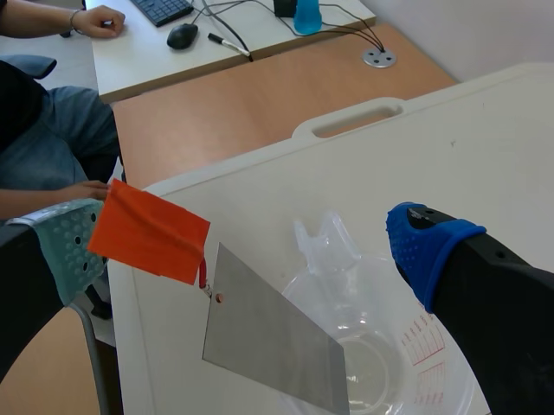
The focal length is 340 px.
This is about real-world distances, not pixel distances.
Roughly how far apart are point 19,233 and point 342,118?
0.340 m

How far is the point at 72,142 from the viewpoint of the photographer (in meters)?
0.942

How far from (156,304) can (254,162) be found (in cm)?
15.6

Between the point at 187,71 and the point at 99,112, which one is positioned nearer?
the point at 187,71

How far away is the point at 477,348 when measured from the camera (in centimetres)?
8.0

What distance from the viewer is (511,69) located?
388mm

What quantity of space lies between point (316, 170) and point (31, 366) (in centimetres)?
46.5

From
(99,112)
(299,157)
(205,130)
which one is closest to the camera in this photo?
(299,157)

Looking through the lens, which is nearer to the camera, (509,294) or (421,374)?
(509,294)

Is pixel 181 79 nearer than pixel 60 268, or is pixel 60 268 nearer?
pixel 60 268

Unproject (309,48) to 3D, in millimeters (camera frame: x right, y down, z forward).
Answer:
(66, -379, 813)

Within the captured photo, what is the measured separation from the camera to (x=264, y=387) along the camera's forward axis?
229 millimetres

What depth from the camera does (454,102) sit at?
365 millimetres

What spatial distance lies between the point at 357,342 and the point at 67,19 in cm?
105.9

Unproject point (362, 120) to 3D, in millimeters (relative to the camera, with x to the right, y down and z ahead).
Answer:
(90, -96, 381)

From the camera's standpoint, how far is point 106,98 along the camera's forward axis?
752 millimetres

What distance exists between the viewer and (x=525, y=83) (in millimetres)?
375

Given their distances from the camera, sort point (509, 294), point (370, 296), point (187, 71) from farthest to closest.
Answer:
point (187, 71) > point (370, 296) > point (509, 294)

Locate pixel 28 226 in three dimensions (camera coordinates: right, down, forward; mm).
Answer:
(-60, 5, 79)

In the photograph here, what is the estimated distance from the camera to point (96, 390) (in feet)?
1.402

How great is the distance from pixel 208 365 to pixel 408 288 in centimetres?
15.9

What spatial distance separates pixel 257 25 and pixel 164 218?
0.892 meters

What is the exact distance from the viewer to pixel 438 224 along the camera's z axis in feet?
0.300
